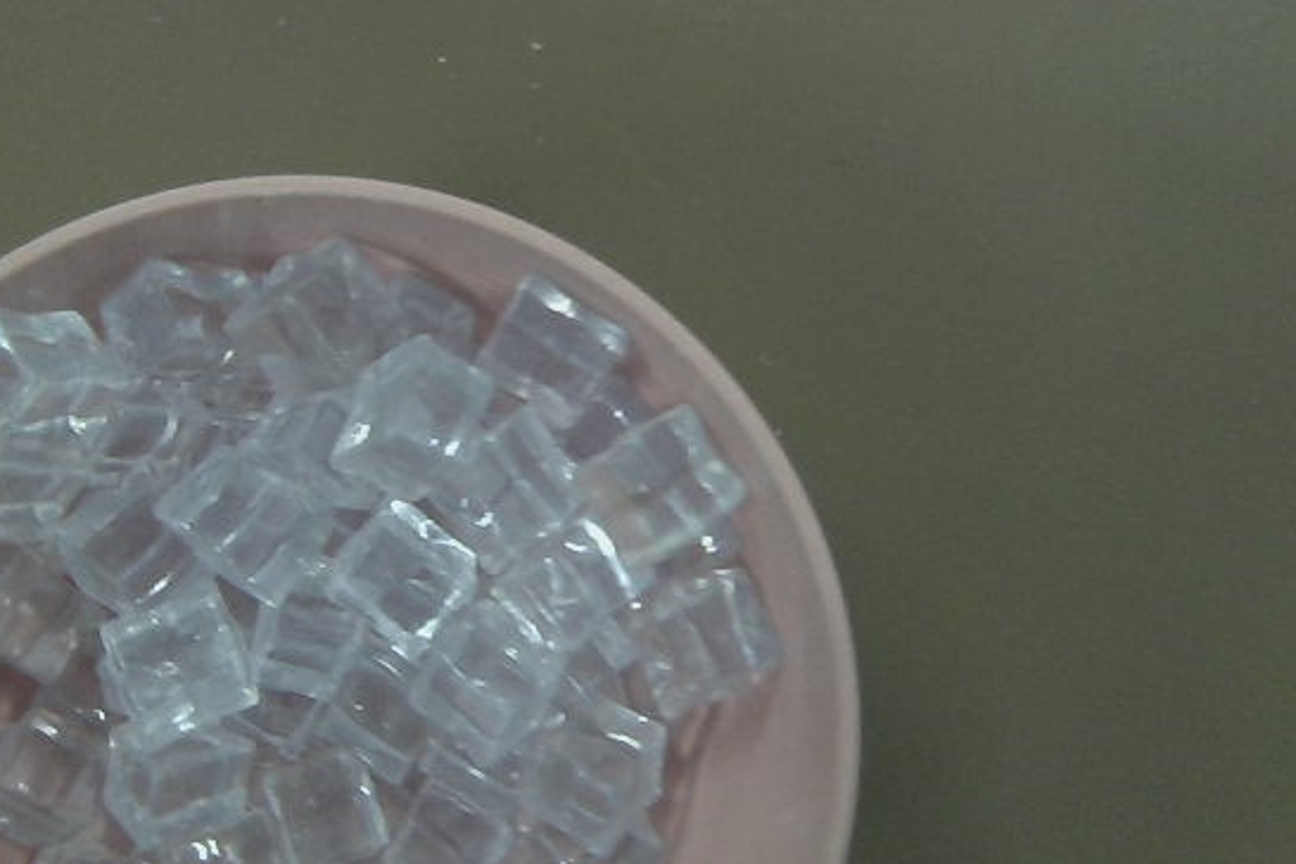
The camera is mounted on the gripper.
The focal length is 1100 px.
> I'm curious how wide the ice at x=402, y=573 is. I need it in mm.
25 mm
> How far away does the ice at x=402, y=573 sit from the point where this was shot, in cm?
22.5 cm
